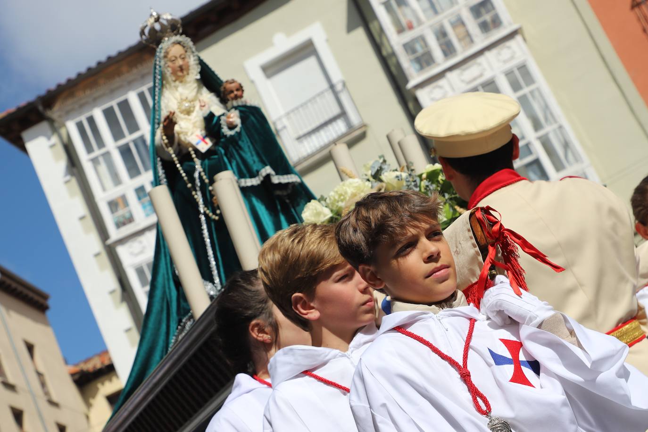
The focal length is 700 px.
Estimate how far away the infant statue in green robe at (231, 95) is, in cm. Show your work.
Endpoints: (230, 79), (235, 127)
Actual size ~ 34.7 cm
Size in the image = sqrt((235 - 230)**2 + (127 - 79)**2) = 48 px
Depth = focal length * actual size / size in the image = 700 * 34.7 / 48 = 506.0 cm
